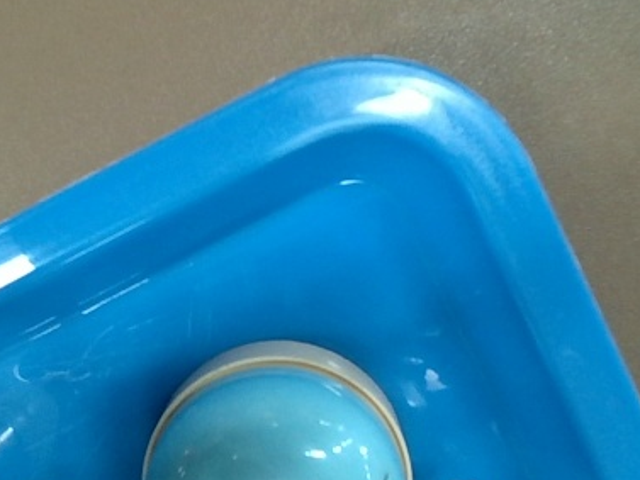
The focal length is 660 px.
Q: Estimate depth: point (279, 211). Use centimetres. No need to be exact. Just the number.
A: 16
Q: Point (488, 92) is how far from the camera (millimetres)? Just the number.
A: 161
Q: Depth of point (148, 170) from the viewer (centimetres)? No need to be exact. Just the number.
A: 13
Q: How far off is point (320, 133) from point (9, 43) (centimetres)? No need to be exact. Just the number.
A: 9
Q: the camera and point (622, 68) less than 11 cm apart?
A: Nope.
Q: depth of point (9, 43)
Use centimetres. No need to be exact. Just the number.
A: 16
